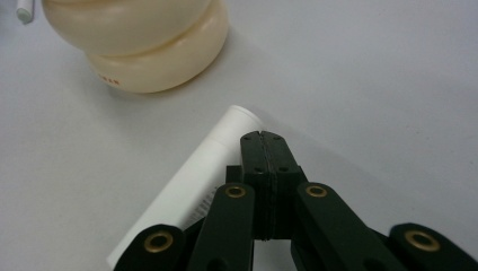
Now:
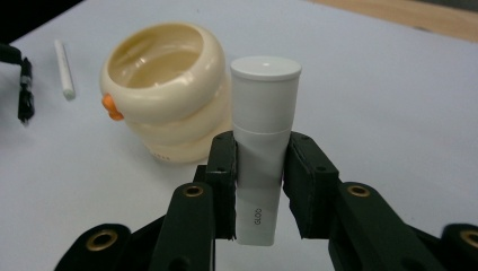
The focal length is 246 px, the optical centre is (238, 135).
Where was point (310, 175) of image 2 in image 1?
on the gripper
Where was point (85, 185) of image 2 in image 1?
[15, 122]
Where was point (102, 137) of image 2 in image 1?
[51, 64]
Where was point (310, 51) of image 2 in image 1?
out of view
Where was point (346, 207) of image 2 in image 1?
on the gripper
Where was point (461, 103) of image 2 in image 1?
out of view
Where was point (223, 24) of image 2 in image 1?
out of view
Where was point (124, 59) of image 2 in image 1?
out of view
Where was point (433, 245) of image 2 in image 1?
on the gripper
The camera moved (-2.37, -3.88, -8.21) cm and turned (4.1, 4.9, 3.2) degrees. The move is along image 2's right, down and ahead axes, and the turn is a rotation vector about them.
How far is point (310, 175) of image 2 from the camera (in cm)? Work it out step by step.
Same point in image 1: it moves with the camera, so can't triangulate
Depth by eye ≈ 7.1 cm
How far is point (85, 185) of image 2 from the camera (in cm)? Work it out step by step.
Same point in image 1: (15, 122)
Lens distortion: small
Corrected for the turn = (15, 122) rotated by (-4.1, -4.9, -3.2) degrees = (-27, 153)
Disparity in x = -27 − 85 = -112 px
Pixels from centre = -27 − 238 = -265 px
Depth = (focal length × move right − pixels from centre × move ahead) / disparity = (246 × (-2.37) − (-265) × (-8.21)) / (-112) = (-583.02 − 2175.65) / (-112) = -2758.67 / (-112) = 24.6 cm
